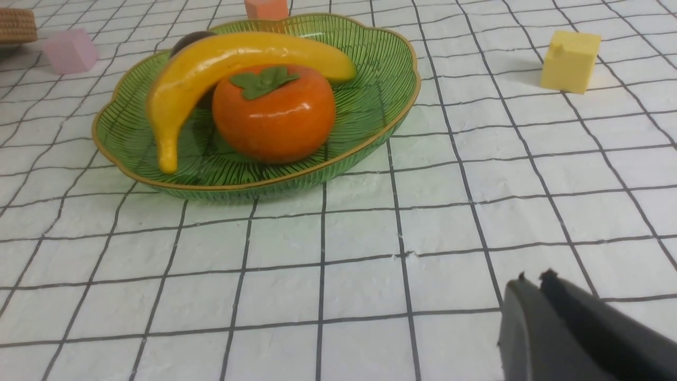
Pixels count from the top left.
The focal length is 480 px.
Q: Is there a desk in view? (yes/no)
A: yes
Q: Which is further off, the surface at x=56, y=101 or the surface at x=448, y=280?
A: the surface at x=56, y=101
